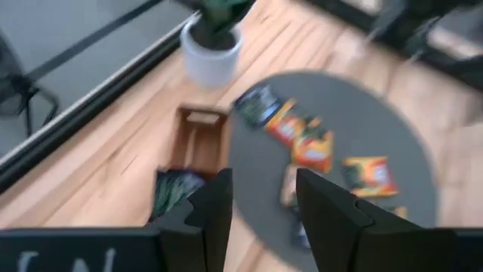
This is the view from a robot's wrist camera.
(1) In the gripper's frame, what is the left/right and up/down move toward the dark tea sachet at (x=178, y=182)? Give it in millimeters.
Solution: left: 88 millimeters, then down: 94 millimeters
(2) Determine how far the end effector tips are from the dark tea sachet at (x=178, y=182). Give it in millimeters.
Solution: 205 millimeters
